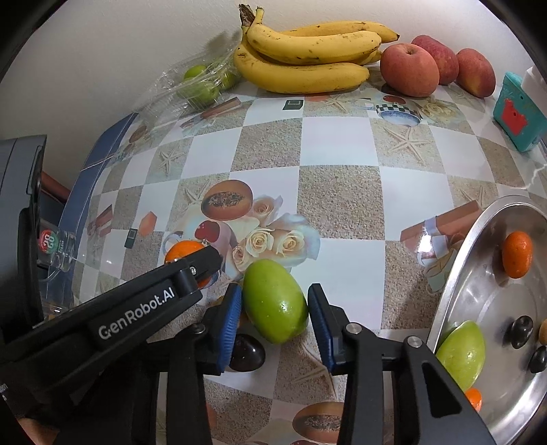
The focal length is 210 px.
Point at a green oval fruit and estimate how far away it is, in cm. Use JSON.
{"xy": [275, 301], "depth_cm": 10.8}
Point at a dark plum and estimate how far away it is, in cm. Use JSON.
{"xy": [246, 353], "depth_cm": 11.6}
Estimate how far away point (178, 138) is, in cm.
23.5
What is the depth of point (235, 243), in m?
0.164
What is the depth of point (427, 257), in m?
0.117
